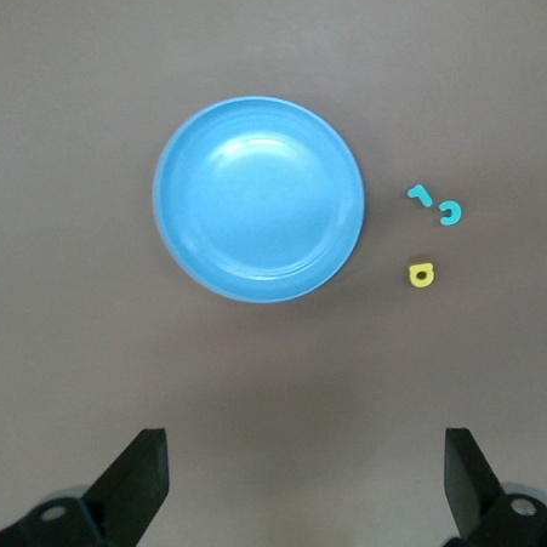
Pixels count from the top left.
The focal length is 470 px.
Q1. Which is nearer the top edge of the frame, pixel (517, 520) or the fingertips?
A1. the fingertips

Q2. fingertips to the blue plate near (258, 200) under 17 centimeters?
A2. nope

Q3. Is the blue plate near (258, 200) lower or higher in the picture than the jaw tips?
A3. higher

